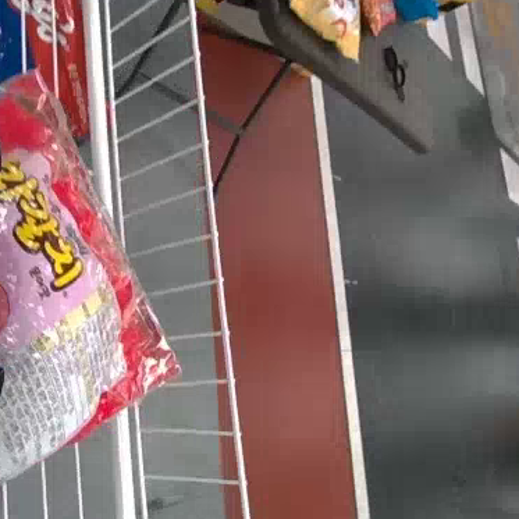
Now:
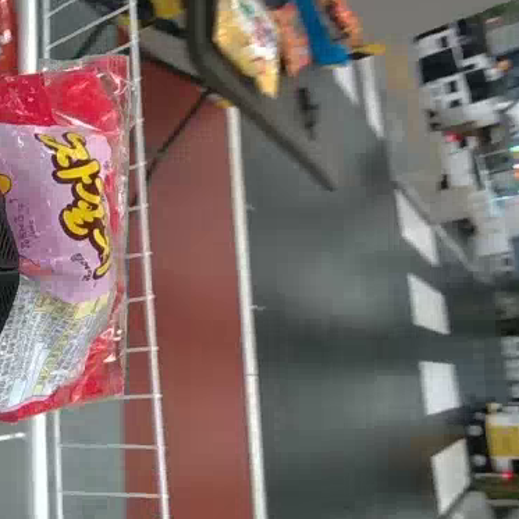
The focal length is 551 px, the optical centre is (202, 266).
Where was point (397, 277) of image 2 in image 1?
[505, 244]
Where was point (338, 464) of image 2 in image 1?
[445, 442]
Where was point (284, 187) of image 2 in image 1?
[375, 155]
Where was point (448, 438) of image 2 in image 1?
out of view
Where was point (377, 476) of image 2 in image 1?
[489, 455]
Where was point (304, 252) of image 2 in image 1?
[399, 222]
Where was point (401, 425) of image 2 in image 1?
[516, 401]
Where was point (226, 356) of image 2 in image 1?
[320, 333]
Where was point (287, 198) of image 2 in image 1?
[378, 166]
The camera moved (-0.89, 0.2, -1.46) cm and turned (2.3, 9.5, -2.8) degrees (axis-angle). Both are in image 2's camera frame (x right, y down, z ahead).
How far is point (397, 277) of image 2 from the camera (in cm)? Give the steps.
In image 1: (505, 244)
Lens distortion: small
With the camera's turn undone = (505, 244) rotated by (-2.3, -9.5, 2.8) degrees = (395, 279)
Disparity in x = 395 - 397 = -2 px, too small to triangulate
Depth by eye ≈ 485.7 cm
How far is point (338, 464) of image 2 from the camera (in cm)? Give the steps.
In image 1: (445, 442)
Lens distortion: small
With the camera's turn undone = (445, 442) rotated by (-2.3, -9.5, 2.8) degrees = (336, 465)
Disparity in x = 336 - 338 = -2 px, too small to triangulate
Depth by eye ≈ 318.2 cm
